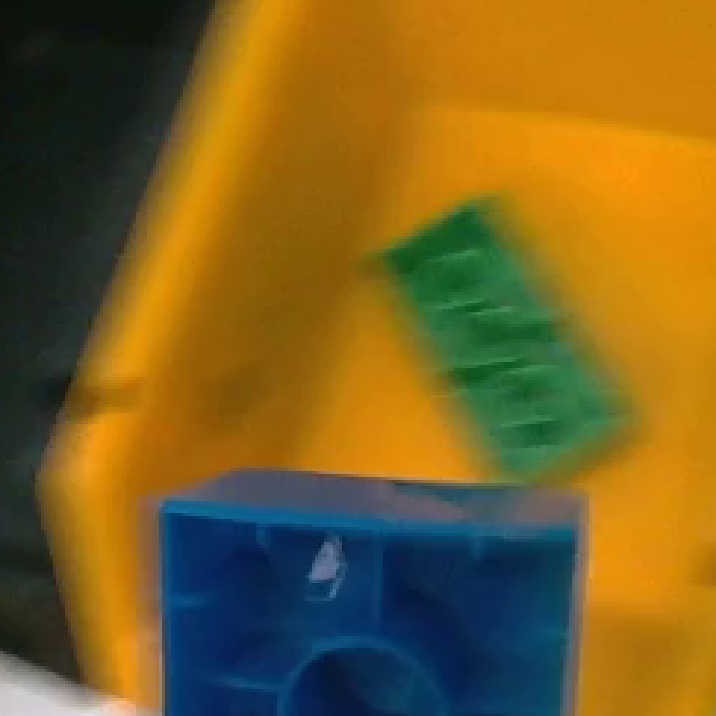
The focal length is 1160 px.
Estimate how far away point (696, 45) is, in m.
0.236
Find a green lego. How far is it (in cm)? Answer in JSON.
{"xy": [525, 378], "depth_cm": 25.2}
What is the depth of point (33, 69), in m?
0.332
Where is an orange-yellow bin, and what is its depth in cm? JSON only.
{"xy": [643, 54], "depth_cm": 24.5}
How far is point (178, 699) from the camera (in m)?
0.093
